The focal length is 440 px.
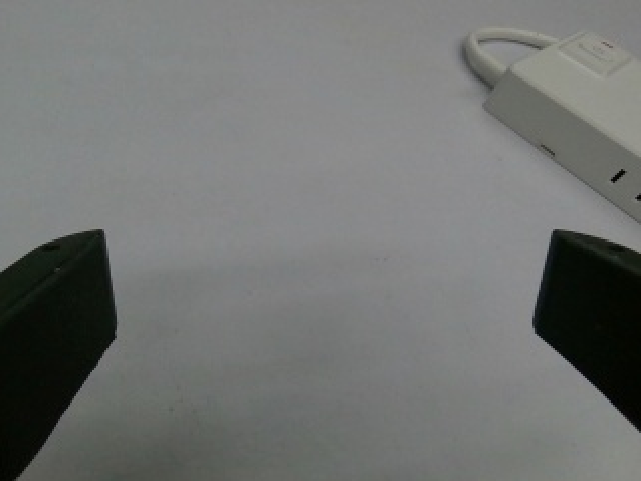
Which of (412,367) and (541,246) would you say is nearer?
(412,367)

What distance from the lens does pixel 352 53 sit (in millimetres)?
240

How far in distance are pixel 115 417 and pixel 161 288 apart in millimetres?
40

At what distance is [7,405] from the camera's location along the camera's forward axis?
5.8cm

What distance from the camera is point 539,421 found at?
0.140 m

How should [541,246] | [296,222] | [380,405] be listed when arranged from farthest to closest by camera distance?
1. [541,246]
2. [296,222]
3. [380,405]

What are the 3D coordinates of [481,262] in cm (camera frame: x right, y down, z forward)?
(6.2, 0.9, 17.3)

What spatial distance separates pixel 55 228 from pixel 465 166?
6.70 inches

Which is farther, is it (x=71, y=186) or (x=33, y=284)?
(x=71, y=186)

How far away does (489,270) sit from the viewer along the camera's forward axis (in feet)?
0.561

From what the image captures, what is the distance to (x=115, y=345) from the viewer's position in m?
0.123

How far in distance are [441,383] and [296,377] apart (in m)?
0.046

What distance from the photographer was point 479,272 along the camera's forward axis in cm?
16.9

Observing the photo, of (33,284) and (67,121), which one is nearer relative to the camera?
(33,284)

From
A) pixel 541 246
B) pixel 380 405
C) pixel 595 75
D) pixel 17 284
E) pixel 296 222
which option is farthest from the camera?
pixel 595 75

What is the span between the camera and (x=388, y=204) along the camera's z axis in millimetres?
180

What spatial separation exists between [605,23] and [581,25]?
1.02 inches

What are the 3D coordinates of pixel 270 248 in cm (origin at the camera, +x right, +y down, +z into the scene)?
(-1.8, 0.3, 15.4)

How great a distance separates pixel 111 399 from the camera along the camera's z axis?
11.4 centimetres

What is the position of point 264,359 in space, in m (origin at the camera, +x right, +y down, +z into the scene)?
(-0.017, 0.036, 0.131)

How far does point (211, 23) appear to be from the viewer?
0.750ft

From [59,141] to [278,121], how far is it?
89 mm

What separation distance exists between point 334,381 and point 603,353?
7.2cm
